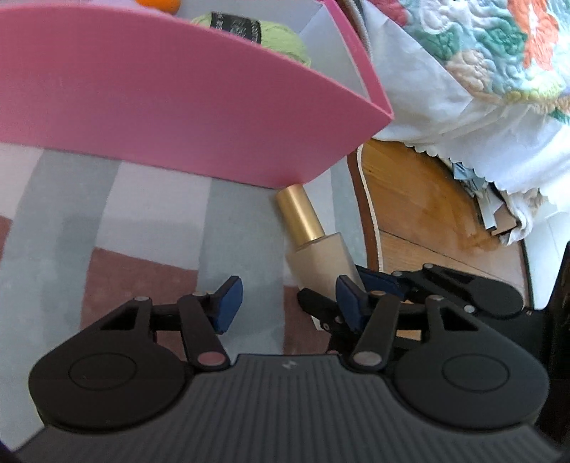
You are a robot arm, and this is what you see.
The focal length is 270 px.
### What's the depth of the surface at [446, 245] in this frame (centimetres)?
I'd estimate 38.5 centimetres.

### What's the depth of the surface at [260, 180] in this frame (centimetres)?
I'd estimate 19.7 centimetres.

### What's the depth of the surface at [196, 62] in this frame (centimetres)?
I'd estimate 9.6 centimetres.

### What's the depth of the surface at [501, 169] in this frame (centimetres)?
I'd estimate 40.2 centimetres.

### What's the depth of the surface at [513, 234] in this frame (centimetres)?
I'd estimate 60.7 centimetres.

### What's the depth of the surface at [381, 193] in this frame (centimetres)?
I'd estimate 31.6 centimetres.

